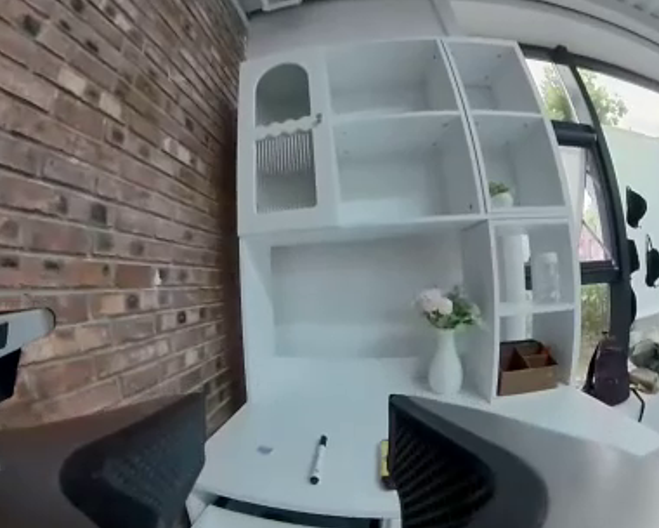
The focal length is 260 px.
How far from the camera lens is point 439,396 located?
719 mm

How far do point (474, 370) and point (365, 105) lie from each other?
1035 millimetres

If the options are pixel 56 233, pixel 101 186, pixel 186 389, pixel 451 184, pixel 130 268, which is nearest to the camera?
pixel 56 233

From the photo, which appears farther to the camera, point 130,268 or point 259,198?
point 259,198

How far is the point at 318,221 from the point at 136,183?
1.512ft

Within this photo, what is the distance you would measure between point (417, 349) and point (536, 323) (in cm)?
44.3

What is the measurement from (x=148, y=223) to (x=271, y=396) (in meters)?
0.62

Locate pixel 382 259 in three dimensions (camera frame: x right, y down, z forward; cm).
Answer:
(20.2, -1.7, 99.7)

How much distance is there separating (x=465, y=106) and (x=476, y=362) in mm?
754

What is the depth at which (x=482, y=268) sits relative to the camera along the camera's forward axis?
2.323ft

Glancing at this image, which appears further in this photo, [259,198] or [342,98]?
[342,98]

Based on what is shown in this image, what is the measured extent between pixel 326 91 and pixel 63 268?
808 millimetres

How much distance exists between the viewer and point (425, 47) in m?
0.74

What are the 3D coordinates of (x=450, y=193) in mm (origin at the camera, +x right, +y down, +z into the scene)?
(421, -242, 871)

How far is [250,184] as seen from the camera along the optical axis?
73.6 centimetres

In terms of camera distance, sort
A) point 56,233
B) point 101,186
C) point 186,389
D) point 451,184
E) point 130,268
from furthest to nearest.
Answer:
point 451,184 > point 186,389 > point 130,268 > point 101,186 > point 56,233

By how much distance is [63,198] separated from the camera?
0.30 meters

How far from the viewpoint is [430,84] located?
2.810 feet

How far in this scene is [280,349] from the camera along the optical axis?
1032 mm

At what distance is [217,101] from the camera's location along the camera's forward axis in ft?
2.79

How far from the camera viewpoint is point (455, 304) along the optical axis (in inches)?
27.82

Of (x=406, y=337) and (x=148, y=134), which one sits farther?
(x=406, y=337)

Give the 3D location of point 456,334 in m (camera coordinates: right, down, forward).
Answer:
(0.400, 0.215, 0.774)
